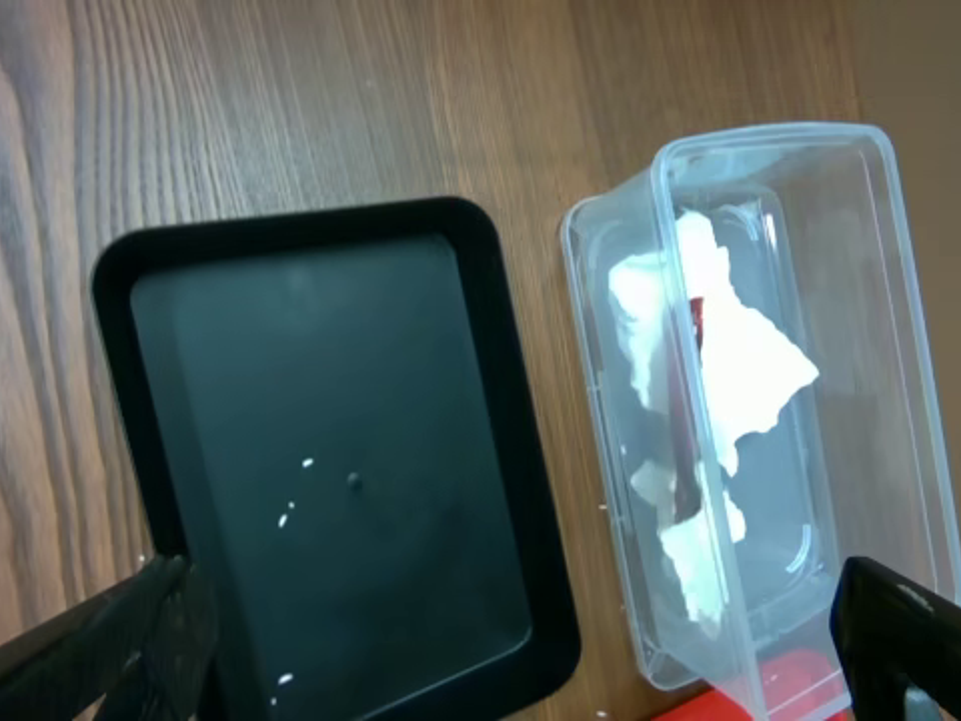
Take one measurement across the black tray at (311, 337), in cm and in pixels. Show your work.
Physical span ≈ 19.9 cm
Edges: (146, 510), (536, 429)
Apparent span = √((536 − 146)² + (510 − 429)²) = 398 px
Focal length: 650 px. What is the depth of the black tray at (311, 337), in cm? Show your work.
Depth = focal length × physical span ÷ apparent span = 650 × 19.9 ÷ 398 = 32.5 cm
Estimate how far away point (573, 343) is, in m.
0.410
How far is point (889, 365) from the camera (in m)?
0.421
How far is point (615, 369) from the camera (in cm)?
40.5
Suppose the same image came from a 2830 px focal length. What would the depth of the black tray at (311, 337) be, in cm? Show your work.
Depth = focal length × physical span ÷ apparent span = 2830 × 19.9 ÷ 398 = 141.5 cm
